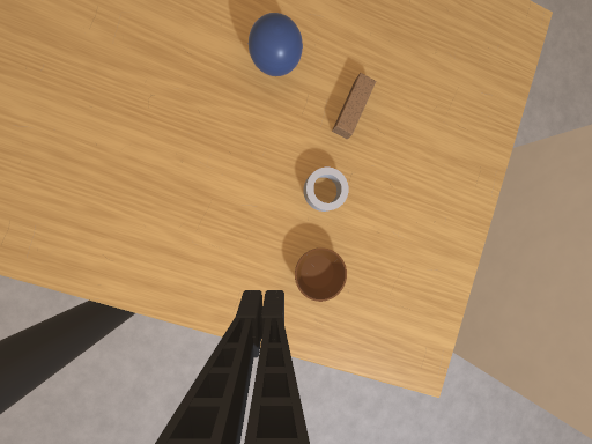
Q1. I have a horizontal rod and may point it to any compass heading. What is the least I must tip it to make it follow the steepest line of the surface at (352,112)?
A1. 0 deg

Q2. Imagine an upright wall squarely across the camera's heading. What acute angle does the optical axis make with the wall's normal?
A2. 81 deg

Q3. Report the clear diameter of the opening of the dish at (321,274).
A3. 2.1in

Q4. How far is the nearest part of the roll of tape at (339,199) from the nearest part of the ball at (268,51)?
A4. 4.2in

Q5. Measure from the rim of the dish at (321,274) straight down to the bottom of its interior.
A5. 0.7in

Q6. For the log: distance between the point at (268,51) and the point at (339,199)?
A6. 6.5in

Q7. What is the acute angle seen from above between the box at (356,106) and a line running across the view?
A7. 65 deg

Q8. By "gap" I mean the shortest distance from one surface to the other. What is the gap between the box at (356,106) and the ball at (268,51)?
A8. 2.6in

